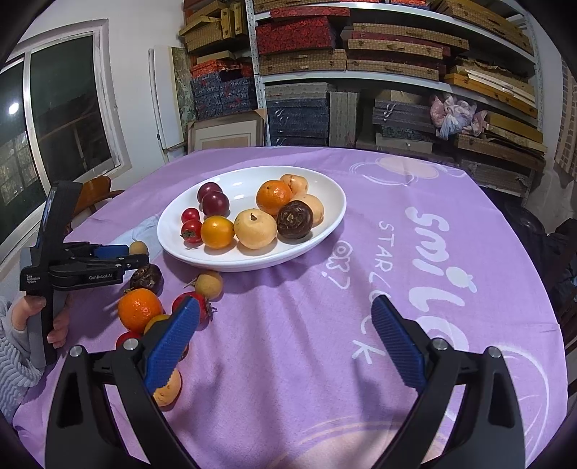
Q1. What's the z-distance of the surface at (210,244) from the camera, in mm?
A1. 240 millimetres

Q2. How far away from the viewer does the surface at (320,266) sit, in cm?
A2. 23.1 centimetres

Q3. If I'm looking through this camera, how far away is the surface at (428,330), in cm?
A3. 15.2 centimetres

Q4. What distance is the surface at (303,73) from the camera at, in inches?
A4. 40.7 inches

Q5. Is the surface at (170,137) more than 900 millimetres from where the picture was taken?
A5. Yes

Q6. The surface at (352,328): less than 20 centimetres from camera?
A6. Yes

